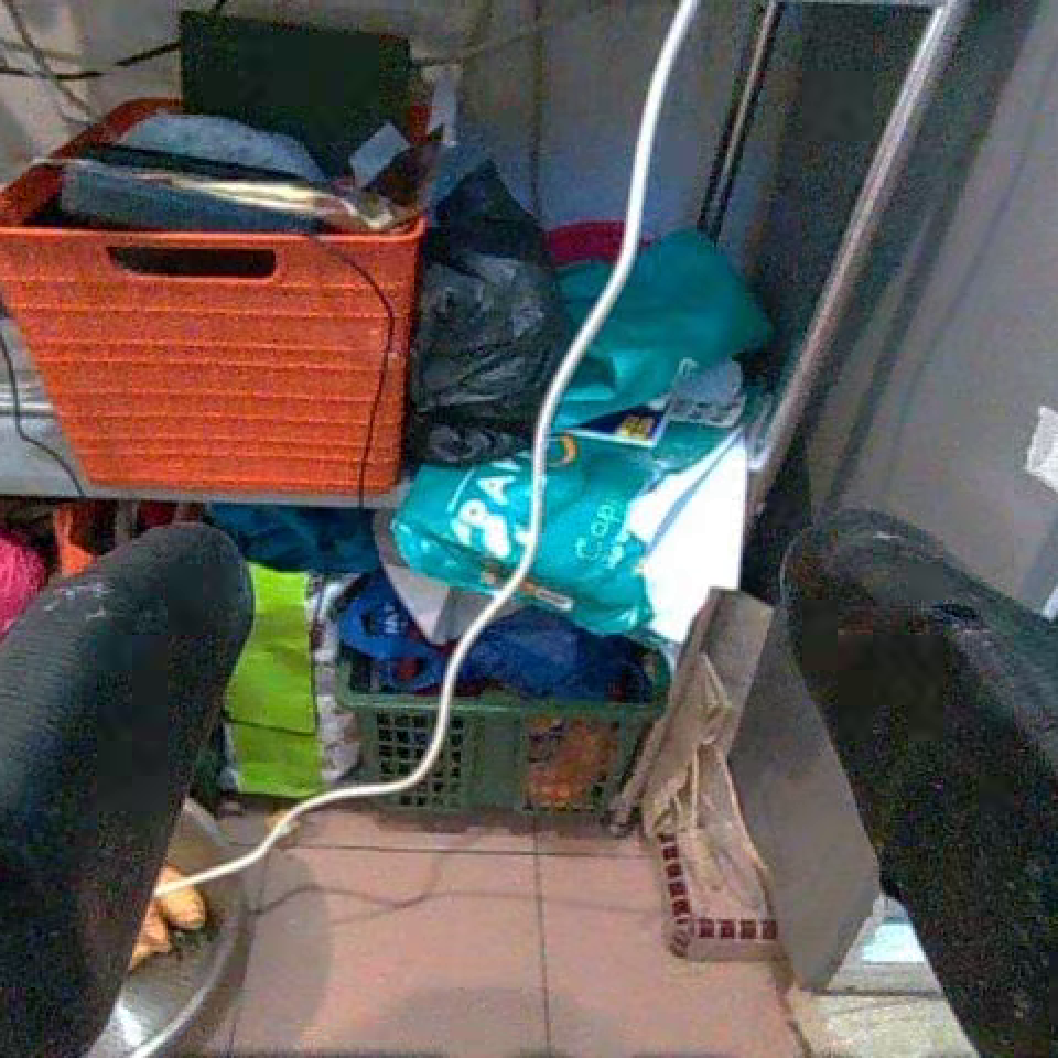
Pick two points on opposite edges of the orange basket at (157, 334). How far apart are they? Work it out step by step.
True size ~ 26.4 cm
Opposite edges: (15, 320), (406, 360)
Apparent size = sqrt((406 - 15)**2 + (360 - 320)**2) = 393 px
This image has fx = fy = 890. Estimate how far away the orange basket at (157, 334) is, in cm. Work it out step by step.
Depth = focal length * true size / apparent size = 890 * 26.4 / 393 = 59.8 cm
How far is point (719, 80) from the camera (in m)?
0.84
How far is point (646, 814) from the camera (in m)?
0.95
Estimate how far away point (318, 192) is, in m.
0.59
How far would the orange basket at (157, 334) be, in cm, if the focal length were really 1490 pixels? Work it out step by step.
Depth = focal length * true size / apparent size = 1490 * 26.4 / 393 = 100.1 cm
